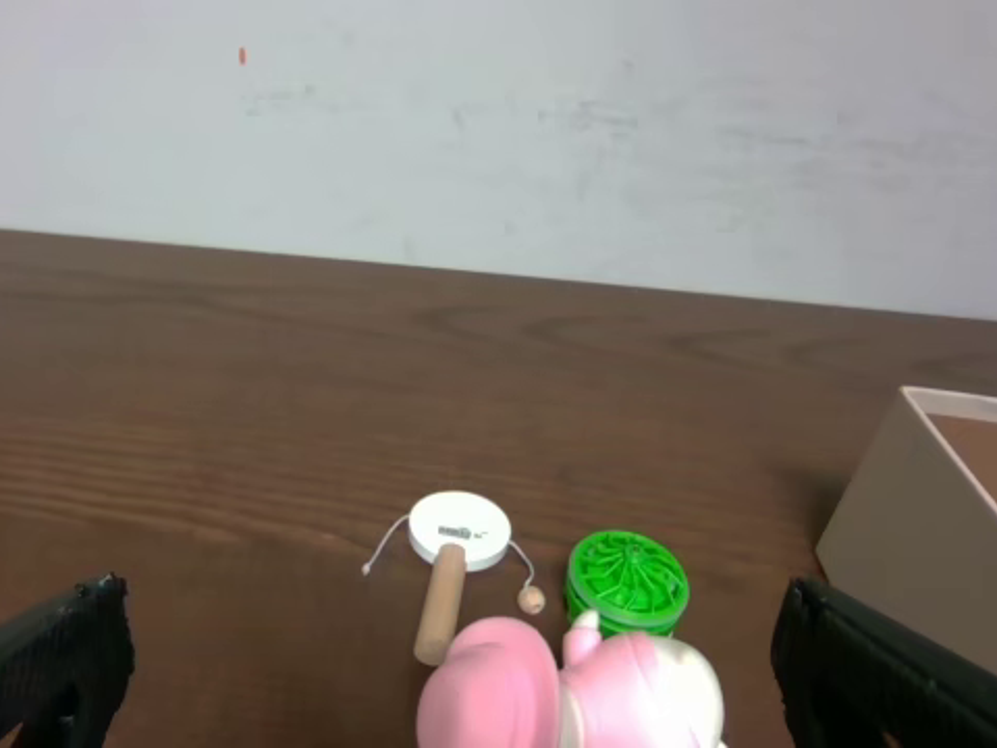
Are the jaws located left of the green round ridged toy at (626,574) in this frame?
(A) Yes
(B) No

(A)

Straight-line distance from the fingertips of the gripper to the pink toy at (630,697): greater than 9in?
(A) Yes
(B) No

(B)

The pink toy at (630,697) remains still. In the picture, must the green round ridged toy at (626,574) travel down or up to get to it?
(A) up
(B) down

(B)

